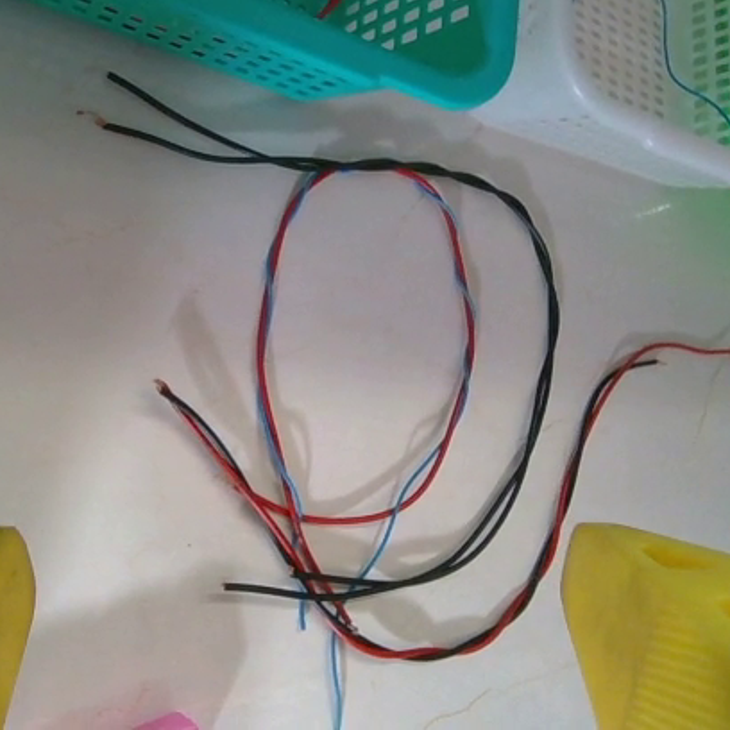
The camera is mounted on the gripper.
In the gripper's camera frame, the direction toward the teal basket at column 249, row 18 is up.
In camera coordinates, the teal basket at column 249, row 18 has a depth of 22.7 cm.
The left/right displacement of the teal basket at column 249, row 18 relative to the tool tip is 1.4 cm to the left.
